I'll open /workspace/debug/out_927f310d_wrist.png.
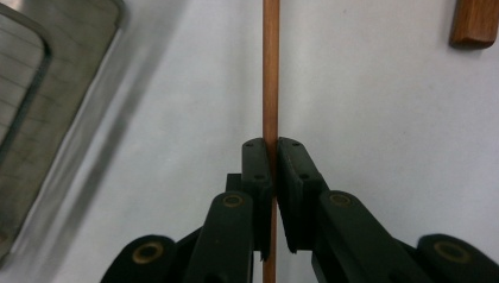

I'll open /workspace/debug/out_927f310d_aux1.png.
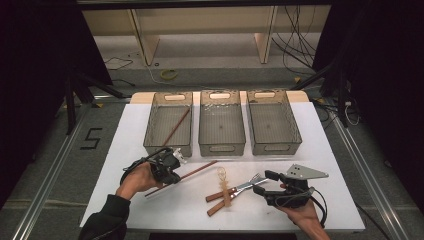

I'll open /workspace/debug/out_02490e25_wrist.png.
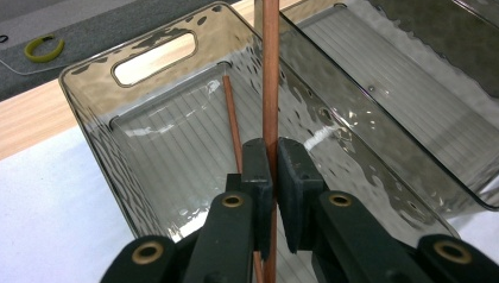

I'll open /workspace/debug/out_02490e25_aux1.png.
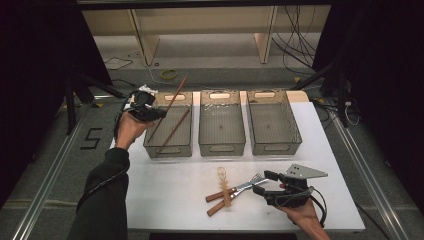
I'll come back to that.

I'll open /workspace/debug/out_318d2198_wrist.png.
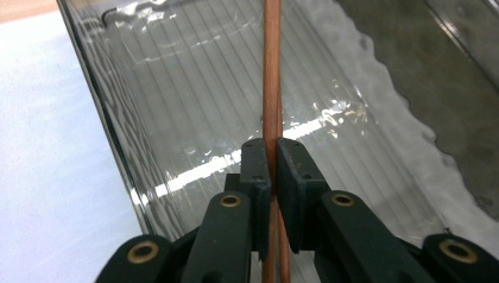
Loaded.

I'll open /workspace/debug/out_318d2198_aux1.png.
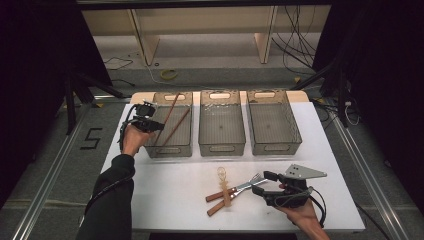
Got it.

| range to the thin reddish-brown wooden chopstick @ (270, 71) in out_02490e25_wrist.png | 8.9 cm |
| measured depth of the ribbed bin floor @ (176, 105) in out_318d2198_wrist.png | 17.4 cm |
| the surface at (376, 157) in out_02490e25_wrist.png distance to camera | 17.1 cm |
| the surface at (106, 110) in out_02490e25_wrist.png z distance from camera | 25.7 cm |
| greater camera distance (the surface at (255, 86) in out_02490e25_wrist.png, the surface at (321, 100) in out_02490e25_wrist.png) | the surface at (255, 86) in out_02490e25_wrist.png |
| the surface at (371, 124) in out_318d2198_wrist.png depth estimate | 18.3 cm |
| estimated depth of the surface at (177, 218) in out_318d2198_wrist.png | 15.1 cm |
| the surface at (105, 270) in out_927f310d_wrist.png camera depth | 12.6 cm |
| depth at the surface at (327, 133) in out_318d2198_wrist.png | 17.8 cm |
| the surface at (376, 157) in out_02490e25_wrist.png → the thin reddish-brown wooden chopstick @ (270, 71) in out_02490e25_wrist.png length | 11.8 cm |
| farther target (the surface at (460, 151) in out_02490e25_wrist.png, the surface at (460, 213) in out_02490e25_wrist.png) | the surface at (460, 151) in out_02490e25_wrist.png |
